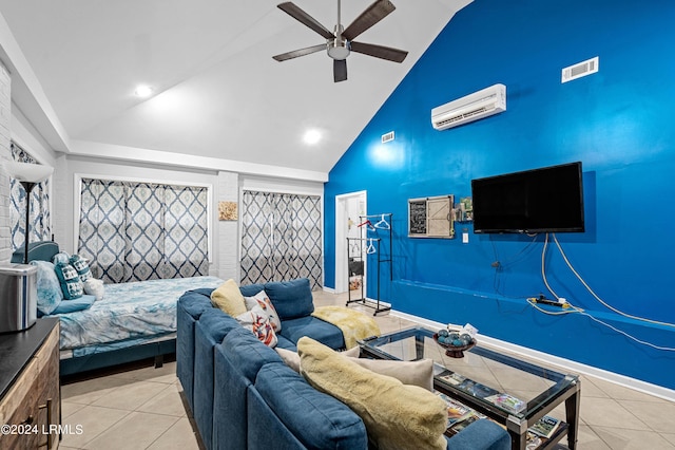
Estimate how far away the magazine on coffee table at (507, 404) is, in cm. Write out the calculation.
Edges: (486, 396), (523, 410)
Actual size ≈ 21.2 cm
Size in pixels = √((523 − 486)² + (410 − 396)²) = 40 px
Focal length ≈ 310 px
Distance from the camera = focal length × actual size ÷ size in pixels = 310 × 21.2 ÷ 40 = 164.3 cm
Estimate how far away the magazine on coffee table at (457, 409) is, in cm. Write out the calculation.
Edges: (436, 391), (450, 428)
Actual size ≈ 23.1 cm
Size in pixels = √((450 − 436)² + (428 − 391)²) = 40 px
Distance from the camera = focal length × actual size ÷ size in pixels = 310 × 23.1 ÷ 40 = 179.0 cm
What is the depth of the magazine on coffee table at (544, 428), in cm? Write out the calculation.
Edges: (551, 416), (537, 436)
Actual size ≈ 14.3 cm
Size in pixels = √((551 − 537)² + (436 − 416)²) = 24 px
Distance from the camera = focal length × actual size ÷ size in pixels = 310 × 14.3 ÷ 24 = 184.7 cm
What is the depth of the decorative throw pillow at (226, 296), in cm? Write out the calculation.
Edges: (220, 284), (237, 316)
Actual size ≈ 27.7 cm
Size in pixels = √((237 − 220)² + (316 − 284)²) = 36 px
Distance from the camera = focal length × actual size ÷ size in pixels = 310 × 27.7 ÷ 36 = 238.5 cm
